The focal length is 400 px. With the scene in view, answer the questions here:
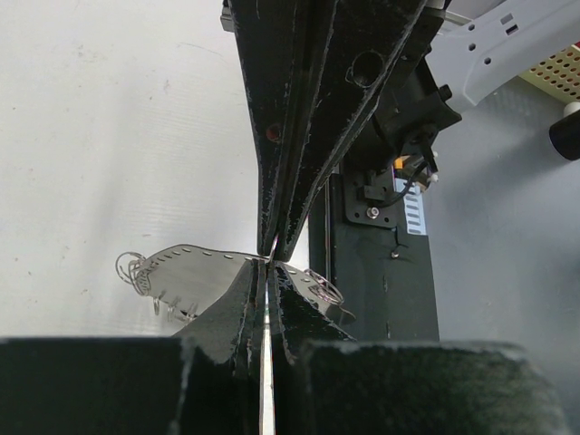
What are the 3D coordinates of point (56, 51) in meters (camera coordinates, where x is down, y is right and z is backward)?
(-0.173, -0.244, -0.397)

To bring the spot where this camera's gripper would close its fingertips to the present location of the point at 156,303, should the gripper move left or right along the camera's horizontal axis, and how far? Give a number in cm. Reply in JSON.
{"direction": "left", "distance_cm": 11.1}

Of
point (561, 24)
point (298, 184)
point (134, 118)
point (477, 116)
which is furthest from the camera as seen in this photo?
point (477, 116)

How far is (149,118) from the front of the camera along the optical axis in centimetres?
40.9

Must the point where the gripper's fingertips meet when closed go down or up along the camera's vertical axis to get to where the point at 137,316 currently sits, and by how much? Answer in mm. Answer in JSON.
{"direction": "down", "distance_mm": 68}

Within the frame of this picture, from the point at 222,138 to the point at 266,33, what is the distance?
1.110ft

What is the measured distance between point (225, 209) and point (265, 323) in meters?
0.32

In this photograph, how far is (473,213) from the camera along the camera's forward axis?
0.54m

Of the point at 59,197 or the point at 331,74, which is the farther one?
the point at 59,197

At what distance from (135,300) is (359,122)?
0.959 feet

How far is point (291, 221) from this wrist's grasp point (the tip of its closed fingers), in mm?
22

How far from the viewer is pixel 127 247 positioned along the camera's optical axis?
35.8 cm

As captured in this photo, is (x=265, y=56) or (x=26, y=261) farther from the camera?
(x=26, y=261)

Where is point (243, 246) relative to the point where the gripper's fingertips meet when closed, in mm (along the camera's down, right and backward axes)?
(10, -39, -250)

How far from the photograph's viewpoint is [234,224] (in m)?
0.40

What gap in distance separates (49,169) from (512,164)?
613 millimetres

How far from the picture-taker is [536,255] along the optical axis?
0.56 m

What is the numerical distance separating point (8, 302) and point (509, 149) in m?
0.67

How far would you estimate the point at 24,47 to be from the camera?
386 millimetres

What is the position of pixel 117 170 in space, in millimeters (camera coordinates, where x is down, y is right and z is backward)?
(-46, -170, -379)

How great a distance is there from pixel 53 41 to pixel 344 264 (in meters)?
0.39

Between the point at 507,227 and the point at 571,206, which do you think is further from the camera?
the point at 571,206

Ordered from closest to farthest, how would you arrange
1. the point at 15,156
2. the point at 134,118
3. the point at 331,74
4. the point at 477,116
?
the point at 331,74 < the point at 15,156 < the point at 134,118 < the point at 477,116

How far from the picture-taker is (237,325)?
0.08m

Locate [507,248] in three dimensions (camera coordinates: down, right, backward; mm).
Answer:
(42, 292, -539)

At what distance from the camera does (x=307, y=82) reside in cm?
11.1

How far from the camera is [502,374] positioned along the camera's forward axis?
0.03 meters
